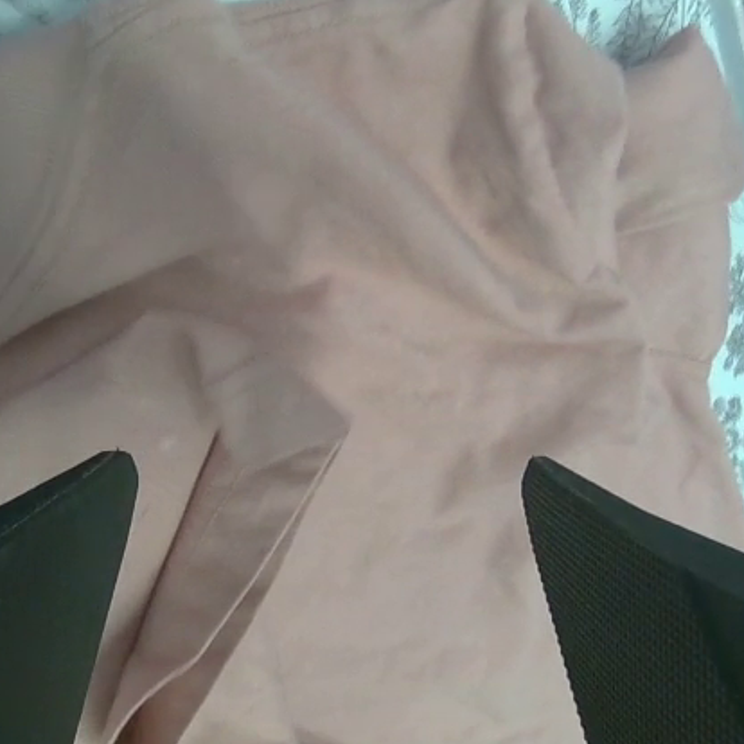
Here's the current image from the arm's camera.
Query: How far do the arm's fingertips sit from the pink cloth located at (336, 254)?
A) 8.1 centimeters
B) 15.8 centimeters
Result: A)
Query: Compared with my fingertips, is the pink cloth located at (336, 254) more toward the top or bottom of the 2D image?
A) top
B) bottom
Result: A)
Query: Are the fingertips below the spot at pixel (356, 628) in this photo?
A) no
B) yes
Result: A)
